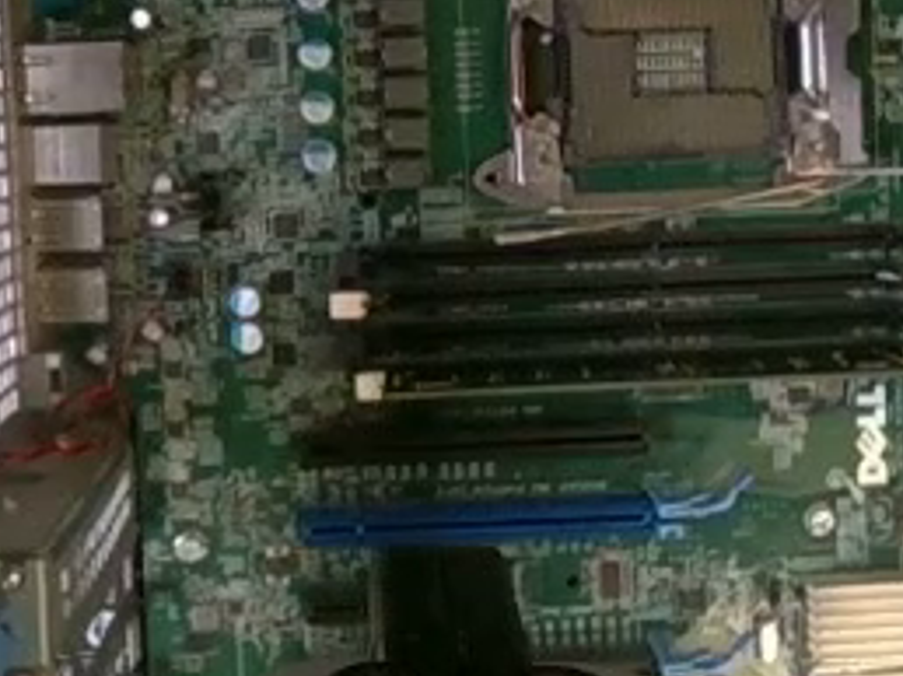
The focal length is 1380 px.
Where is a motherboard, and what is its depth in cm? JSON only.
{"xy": [628, 152], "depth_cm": 35.3}
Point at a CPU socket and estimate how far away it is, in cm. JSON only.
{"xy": [673, 40], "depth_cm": 35.4}
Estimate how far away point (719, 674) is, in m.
0.36
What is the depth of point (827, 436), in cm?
35.7
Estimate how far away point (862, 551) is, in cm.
35.7
